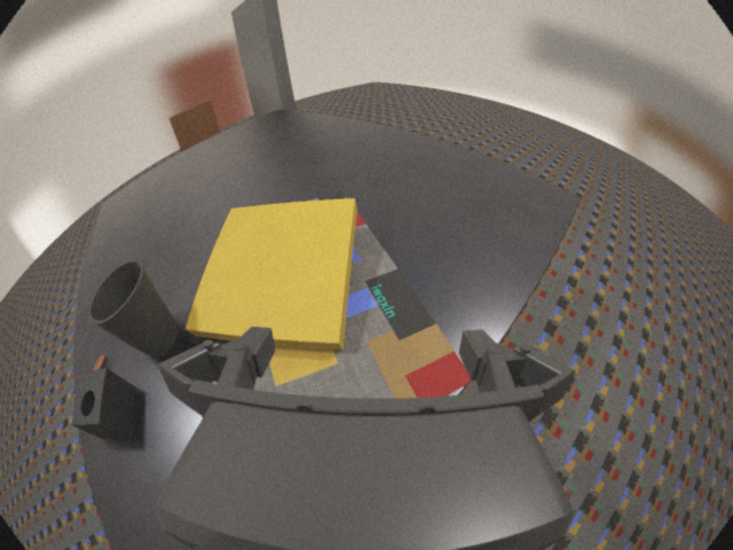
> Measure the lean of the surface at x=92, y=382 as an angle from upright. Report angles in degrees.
90
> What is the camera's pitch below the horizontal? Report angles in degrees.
48
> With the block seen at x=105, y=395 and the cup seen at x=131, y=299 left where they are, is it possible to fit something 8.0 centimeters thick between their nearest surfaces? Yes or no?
No
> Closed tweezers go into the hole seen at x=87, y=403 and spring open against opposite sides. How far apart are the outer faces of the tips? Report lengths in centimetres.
3.2
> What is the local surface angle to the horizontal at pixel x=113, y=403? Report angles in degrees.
90
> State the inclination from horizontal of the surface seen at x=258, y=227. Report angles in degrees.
11
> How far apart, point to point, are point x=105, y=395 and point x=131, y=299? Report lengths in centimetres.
11.5
